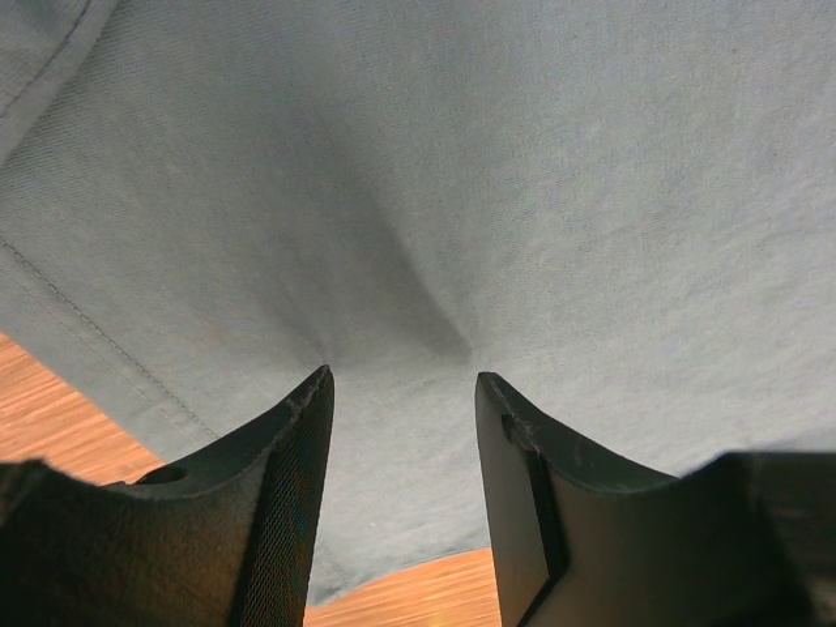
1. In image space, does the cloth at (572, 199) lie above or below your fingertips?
The cloth at (572, 199) appears above the fingertips in the photo.
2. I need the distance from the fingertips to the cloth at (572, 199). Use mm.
Looks like 67 mm.
